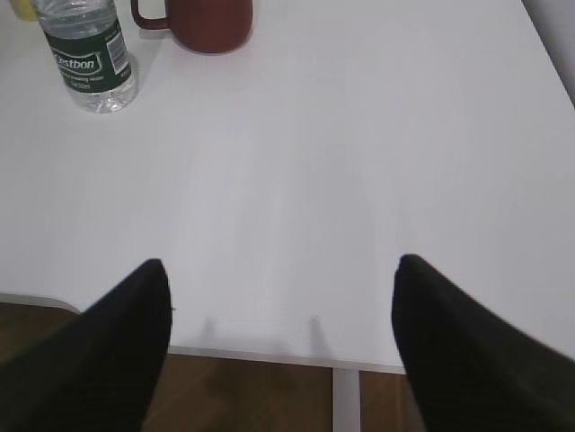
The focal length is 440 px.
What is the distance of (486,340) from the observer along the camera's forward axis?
0.259 ft

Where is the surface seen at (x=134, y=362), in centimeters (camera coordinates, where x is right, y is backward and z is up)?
(-3.3, -9.4, -3.4)

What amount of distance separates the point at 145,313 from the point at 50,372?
30 mm

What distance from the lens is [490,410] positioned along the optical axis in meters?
0.072

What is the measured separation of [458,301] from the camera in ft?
0.309

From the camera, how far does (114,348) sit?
0.274 ft

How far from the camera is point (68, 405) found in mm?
65

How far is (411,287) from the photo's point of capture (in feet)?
0.349

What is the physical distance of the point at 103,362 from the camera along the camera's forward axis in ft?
0.258

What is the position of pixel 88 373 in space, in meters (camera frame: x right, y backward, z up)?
(-0.033, -0.072, -0.028)

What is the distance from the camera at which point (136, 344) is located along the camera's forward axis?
0.095 meters

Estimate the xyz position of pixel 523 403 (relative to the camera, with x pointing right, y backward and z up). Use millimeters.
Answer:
(33, -62, -29)

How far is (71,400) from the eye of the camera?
0.217 ft
